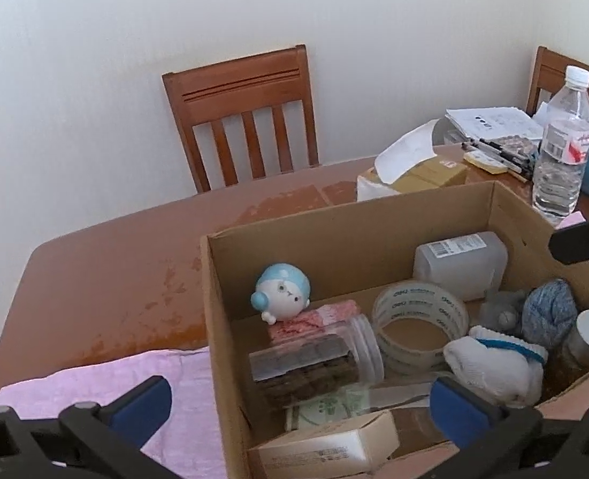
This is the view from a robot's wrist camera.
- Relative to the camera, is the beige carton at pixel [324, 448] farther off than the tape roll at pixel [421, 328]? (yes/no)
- no
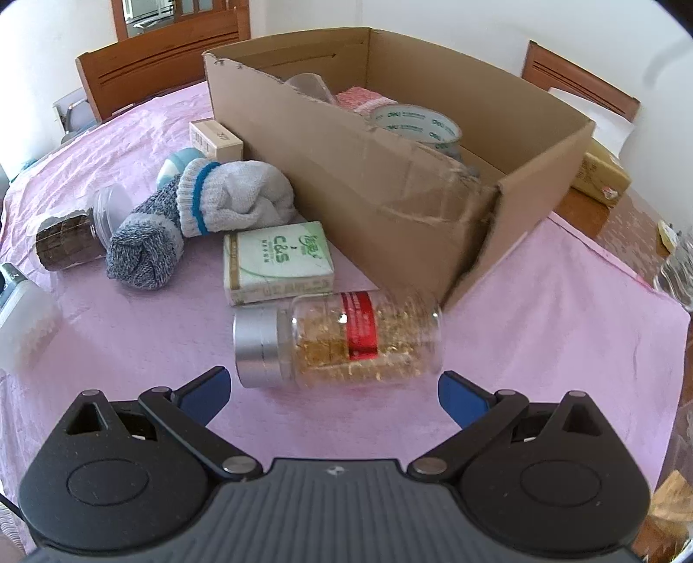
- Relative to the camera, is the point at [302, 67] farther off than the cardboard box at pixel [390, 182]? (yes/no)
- yes
